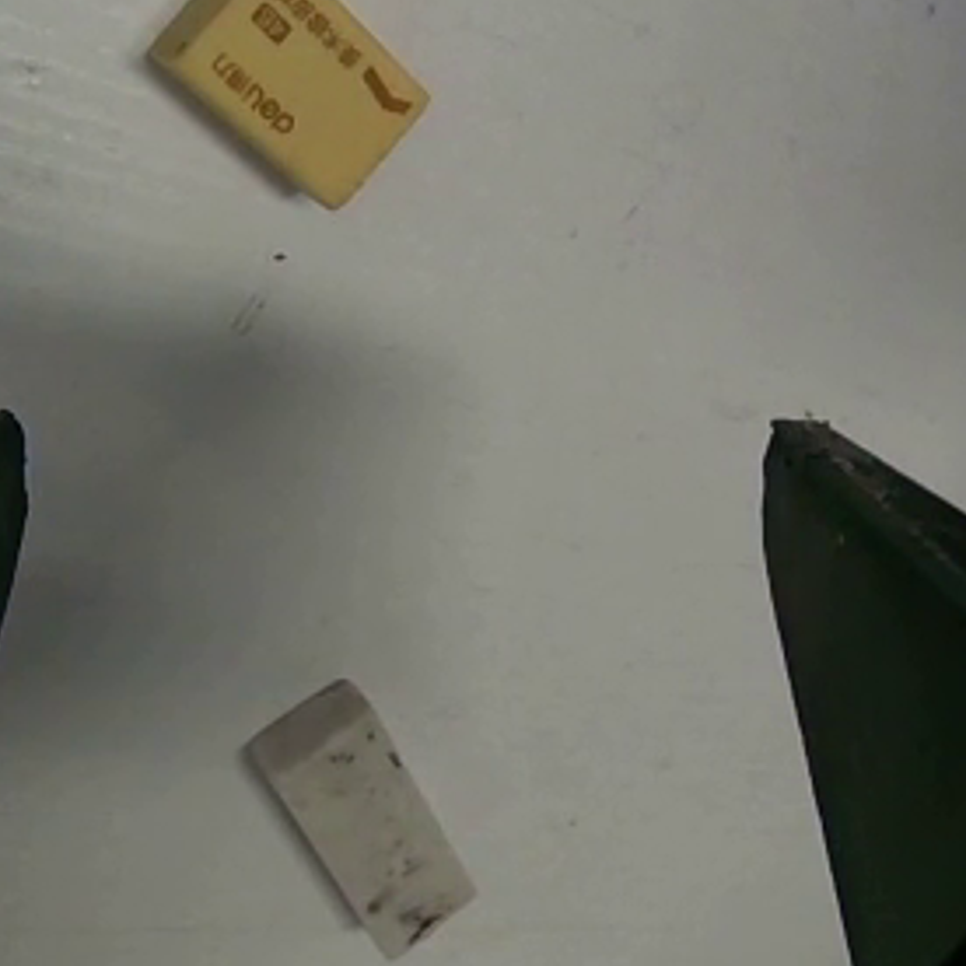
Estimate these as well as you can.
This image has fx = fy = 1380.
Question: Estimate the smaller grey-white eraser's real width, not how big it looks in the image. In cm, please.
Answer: roughly 2.0 cm

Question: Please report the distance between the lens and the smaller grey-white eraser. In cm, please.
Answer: roughly 22.7 cm

